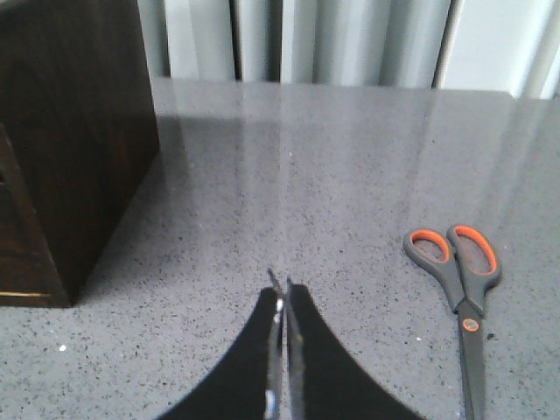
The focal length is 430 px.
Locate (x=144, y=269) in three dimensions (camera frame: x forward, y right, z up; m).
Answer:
(0.363, -0.117, -0.058)

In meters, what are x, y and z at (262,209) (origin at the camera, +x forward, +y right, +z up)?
(0.437, -0.022, -0.009)

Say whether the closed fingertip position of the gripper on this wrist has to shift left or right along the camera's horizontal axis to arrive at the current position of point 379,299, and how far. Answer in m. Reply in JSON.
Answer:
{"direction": "right", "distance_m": 0.076}

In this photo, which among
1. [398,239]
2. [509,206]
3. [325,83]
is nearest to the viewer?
[398,239]

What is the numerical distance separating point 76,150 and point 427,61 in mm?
583

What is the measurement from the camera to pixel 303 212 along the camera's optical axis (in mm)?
434

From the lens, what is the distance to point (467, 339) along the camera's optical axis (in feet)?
1.000

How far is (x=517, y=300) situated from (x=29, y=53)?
38.8 centimetres

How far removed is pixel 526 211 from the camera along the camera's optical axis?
0.443 metres

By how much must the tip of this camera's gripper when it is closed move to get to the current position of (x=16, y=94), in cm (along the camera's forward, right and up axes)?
(12.9, -15.3, 9.2)

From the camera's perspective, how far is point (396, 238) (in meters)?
0.404

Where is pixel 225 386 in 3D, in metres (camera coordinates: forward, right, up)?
(0.071, -0.010, -0.030)

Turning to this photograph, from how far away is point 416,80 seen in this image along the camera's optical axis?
0.729 metres

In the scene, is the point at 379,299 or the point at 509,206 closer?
the point at 379,299

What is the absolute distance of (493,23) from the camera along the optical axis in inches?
25.64

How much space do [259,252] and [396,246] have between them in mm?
127

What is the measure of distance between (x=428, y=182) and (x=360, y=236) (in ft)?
0.433

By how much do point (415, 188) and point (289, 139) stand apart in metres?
0.177

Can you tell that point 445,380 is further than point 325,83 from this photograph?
No

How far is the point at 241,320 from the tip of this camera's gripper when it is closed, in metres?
0.217

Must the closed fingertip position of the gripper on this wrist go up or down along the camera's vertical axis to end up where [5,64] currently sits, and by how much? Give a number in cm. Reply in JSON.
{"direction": "up", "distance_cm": 10.7}

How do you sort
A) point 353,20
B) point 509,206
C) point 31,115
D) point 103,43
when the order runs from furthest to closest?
1. point 353,20
2. point 509,206
3. point 103,43
4. point 31,115

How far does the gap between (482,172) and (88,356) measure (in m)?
0.442

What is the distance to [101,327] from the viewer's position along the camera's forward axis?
315mm

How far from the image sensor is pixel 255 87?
2.323 feet

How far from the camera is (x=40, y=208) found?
27.7 cm

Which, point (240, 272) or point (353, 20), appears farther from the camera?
point (353, 20)
